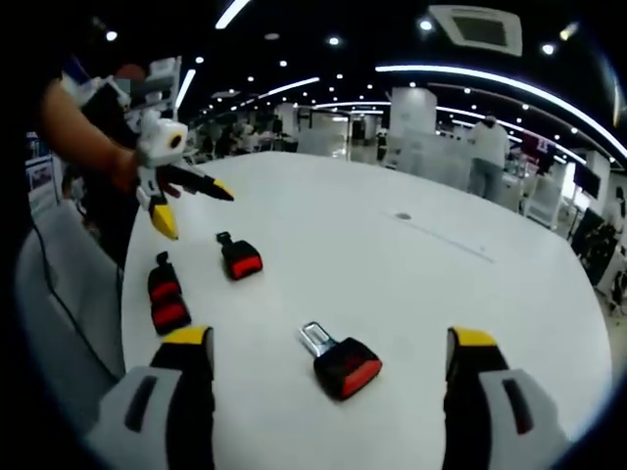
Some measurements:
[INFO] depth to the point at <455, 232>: 44.3 cm
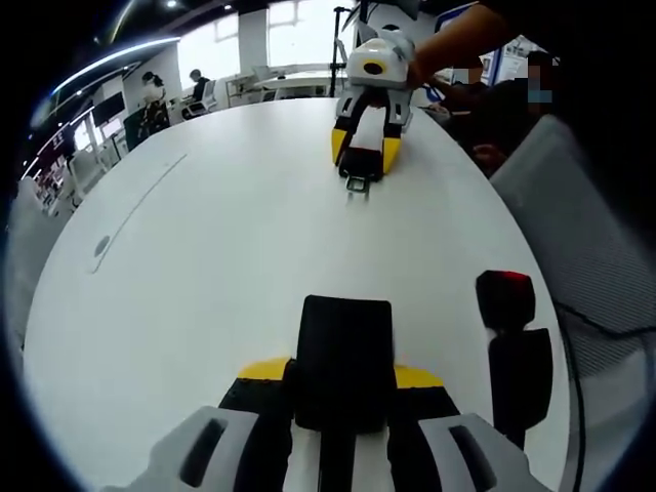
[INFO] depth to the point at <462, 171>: 28.4 cm
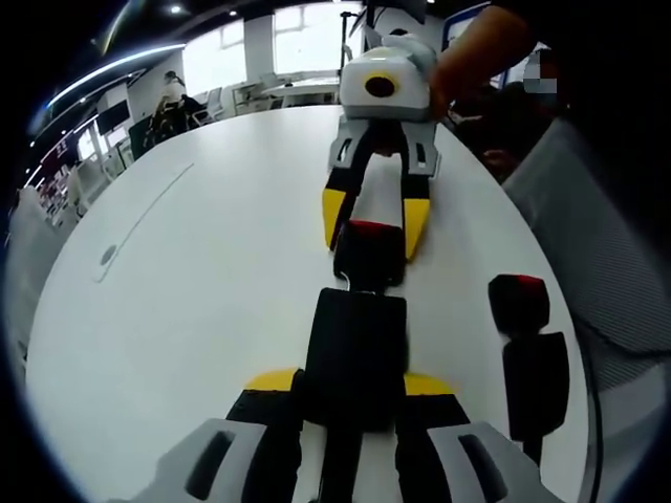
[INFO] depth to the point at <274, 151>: 32.8 cm
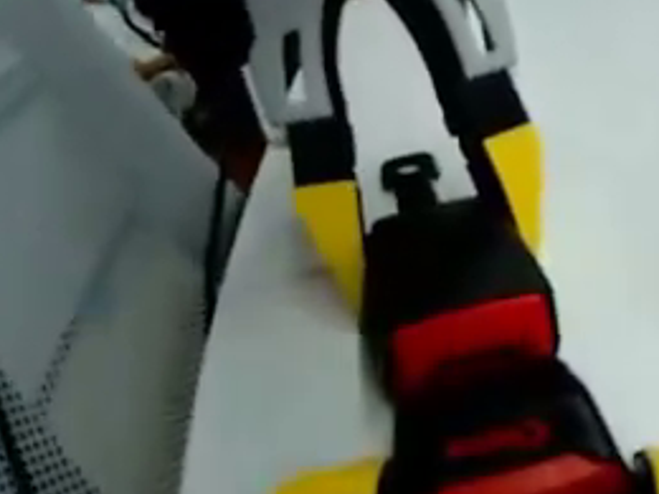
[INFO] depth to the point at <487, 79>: 17.5 cm
